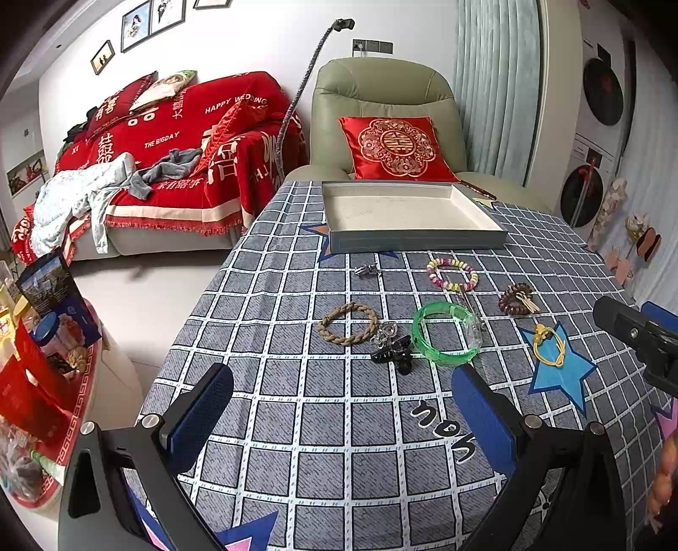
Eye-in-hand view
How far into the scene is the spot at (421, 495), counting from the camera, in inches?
5.1

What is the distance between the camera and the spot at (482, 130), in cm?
106.1

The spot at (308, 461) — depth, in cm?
15.5

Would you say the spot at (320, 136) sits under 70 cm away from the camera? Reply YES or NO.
NO

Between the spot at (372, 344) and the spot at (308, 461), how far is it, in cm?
12.3

